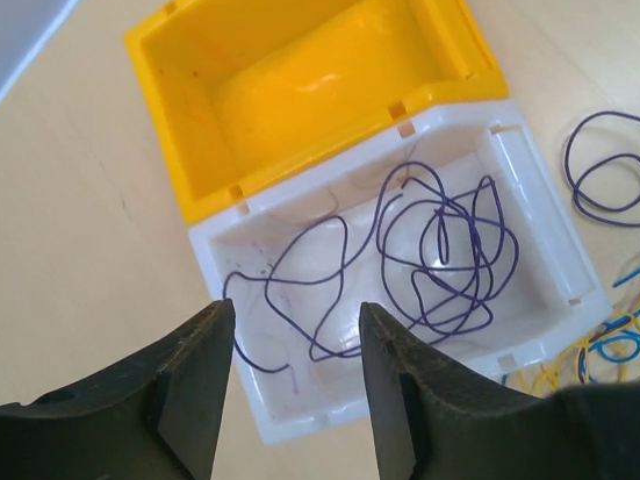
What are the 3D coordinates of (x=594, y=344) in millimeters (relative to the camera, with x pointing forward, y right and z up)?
(249, 152, -58)

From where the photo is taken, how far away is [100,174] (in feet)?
1.183

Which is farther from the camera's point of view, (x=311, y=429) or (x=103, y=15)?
(x=103, y=15)

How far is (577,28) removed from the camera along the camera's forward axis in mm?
262

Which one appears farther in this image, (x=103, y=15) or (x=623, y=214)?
(x=103, y=15)

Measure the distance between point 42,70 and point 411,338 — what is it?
414 mm

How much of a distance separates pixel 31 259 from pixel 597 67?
43.4cm

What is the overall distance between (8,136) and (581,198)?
0.446 meters

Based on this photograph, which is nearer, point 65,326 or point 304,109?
point 304,109

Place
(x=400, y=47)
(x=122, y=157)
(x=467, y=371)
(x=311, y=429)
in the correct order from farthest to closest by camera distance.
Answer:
(x=122, y=157)
(x=400, y=47)
(x=311, y=429)
(x=467, y=371)

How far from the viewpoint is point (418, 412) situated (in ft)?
0.221

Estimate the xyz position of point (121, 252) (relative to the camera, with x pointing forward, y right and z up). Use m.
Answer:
(0.351, -0.155, -0.010)

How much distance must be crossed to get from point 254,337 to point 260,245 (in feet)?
0.251

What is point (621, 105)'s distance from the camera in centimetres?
25.3

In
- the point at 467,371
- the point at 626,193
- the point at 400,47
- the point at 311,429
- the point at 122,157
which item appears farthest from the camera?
the point at 122,157

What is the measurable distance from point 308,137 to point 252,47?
70 millimetres

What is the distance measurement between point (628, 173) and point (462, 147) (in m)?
0.092

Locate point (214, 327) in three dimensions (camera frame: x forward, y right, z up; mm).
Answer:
(119, -28, -23)

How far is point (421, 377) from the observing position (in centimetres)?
8.3

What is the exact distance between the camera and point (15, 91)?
393mm

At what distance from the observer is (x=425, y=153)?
23.9 cm

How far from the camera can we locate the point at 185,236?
1.096 ft

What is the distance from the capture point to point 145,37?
0.857 ft
